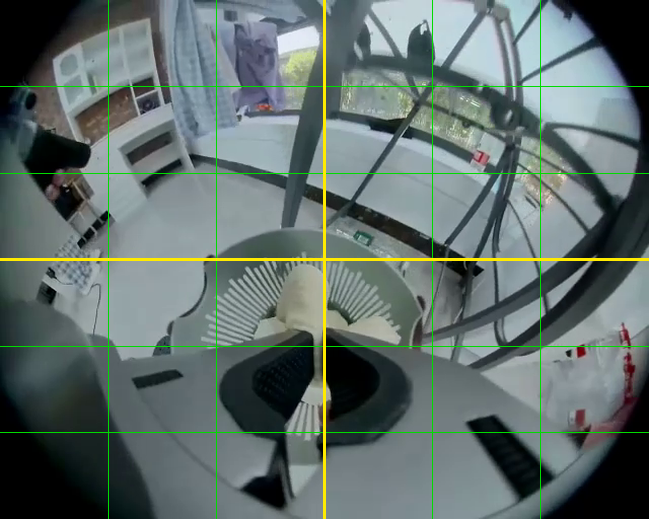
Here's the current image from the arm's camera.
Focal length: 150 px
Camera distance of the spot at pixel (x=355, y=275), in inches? 11.0
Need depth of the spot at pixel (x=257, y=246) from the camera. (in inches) 10.4
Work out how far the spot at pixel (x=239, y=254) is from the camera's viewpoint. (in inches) 9.9
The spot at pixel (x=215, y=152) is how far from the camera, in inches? 41.0
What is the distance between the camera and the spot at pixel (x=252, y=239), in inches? 9.8
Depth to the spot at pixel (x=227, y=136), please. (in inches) 32.8
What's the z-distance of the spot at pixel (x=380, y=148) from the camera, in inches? 18.2
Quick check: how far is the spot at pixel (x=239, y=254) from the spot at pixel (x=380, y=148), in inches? 22.0
